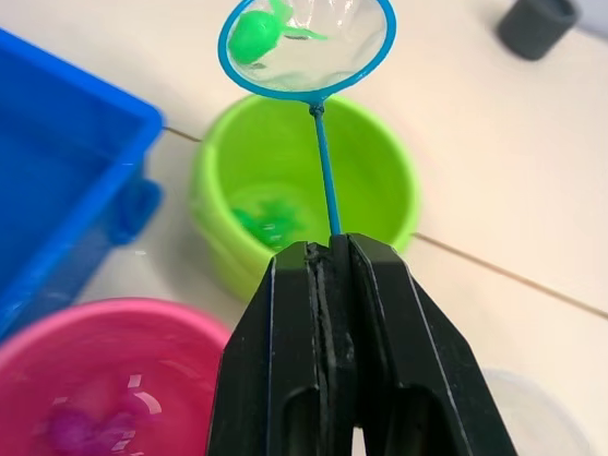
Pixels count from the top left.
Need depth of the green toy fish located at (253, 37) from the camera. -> 18 cm.
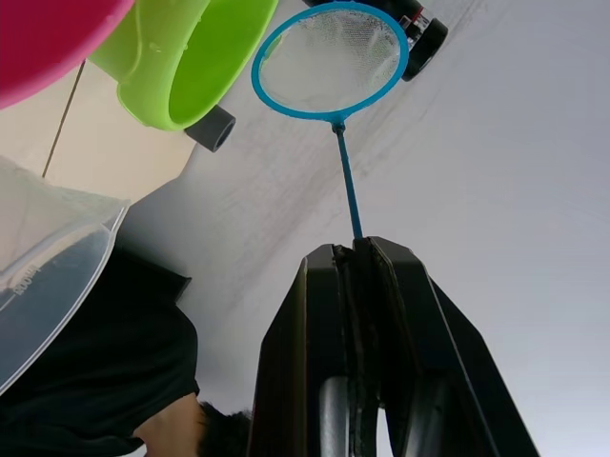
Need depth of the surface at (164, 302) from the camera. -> 83 cm.
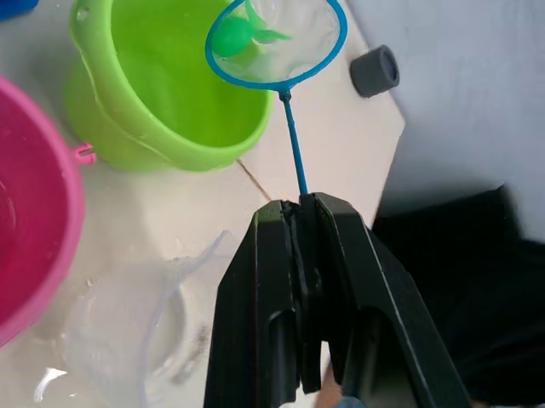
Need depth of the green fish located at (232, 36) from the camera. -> 17 cm.
